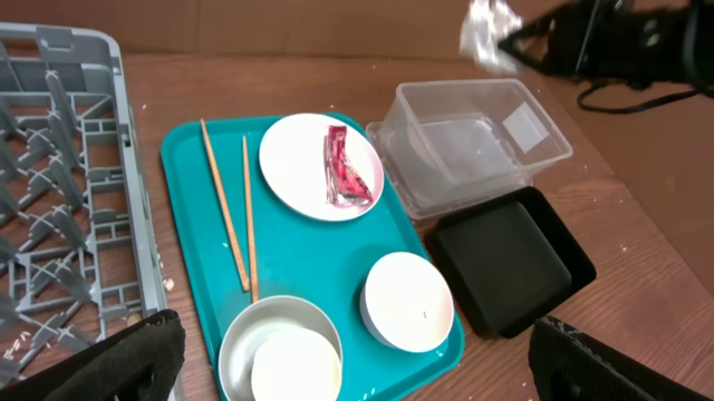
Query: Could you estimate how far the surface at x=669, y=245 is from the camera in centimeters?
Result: Depth: 80.6 cm.
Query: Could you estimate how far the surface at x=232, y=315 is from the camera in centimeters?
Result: Depth: 39.4 cm.
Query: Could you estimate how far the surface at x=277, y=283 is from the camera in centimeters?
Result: Depth: 43.2 cm.
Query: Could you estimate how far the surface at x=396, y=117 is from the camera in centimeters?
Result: Depth: 55.9 cm.
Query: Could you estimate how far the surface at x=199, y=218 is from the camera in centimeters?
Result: Depth: 43.5 cm.
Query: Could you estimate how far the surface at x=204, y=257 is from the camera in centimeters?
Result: Depth: 41.5 cm.
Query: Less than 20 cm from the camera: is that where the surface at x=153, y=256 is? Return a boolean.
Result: False
